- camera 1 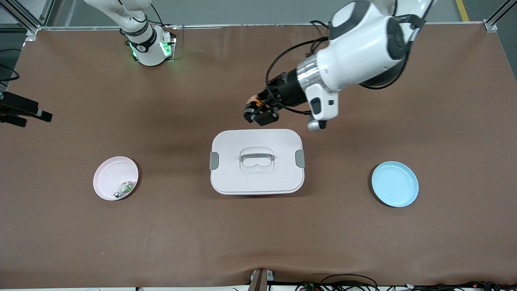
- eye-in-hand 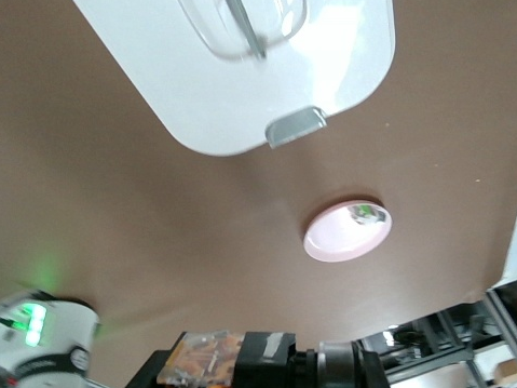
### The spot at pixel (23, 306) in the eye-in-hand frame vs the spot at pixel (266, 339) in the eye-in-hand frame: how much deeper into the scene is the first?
67 centimeters.

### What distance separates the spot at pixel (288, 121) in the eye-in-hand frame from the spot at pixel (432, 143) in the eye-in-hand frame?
40 centimeters.

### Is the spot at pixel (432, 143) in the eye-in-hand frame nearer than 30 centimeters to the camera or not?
Nope.

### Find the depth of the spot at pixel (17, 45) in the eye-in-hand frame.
49 centimeters.

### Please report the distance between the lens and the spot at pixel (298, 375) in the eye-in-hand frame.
13 centimeters.

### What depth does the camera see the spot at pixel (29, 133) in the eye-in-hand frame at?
57 centimeters.

